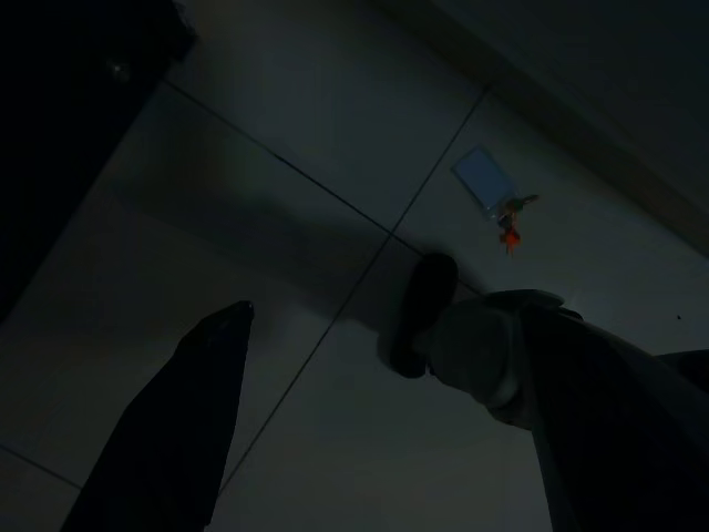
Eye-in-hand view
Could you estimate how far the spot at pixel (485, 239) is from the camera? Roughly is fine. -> 65 cm
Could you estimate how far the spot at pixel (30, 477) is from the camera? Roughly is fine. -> 61 cm
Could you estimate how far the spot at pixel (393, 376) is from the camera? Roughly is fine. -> 66 cm
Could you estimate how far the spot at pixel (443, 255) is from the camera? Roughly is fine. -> 64 cm
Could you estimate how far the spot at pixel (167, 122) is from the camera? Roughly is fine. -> 59 cm
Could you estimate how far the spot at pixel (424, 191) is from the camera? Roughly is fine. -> 63 cm
